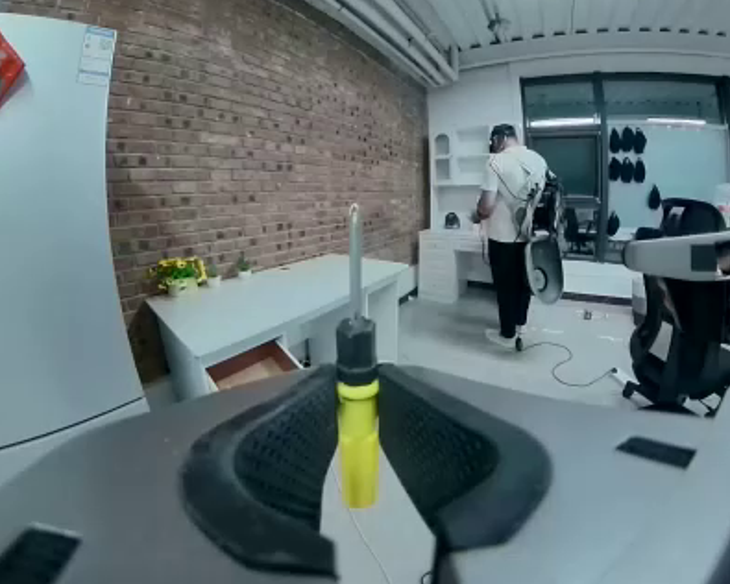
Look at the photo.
1. Which is farther away in this picture, the spot at <529, 145> or the spot at <206, 270>?
The spot at <529, 145>
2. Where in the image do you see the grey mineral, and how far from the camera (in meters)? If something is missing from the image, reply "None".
None
3. I'd like the distance from the camera to the spot at <289, 292>. Give it in meters.
1.13 m
